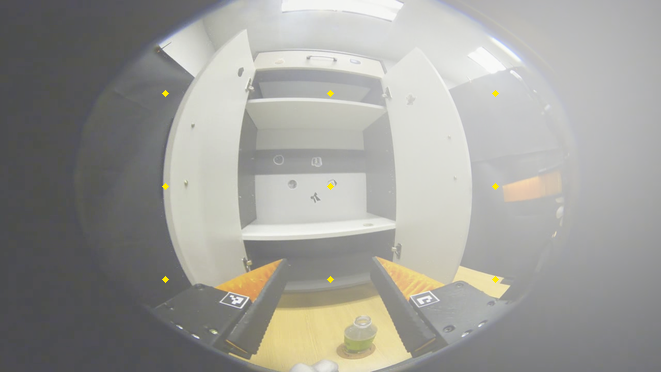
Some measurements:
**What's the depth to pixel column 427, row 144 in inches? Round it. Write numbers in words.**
thirteen inches

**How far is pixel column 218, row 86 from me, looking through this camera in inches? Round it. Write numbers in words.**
eight inches

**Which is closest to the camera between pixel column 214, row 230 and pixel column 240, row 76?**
pixel column 214, row 230

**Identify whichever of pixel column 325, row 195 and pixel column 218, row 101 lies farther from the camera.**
pixel column 325, row 195

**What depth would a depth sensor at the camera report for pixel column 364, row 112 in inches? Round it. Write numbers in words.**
twenty-one inches

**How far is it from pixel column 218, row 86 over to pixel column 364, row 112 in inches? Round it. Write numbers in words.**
nineteen inches

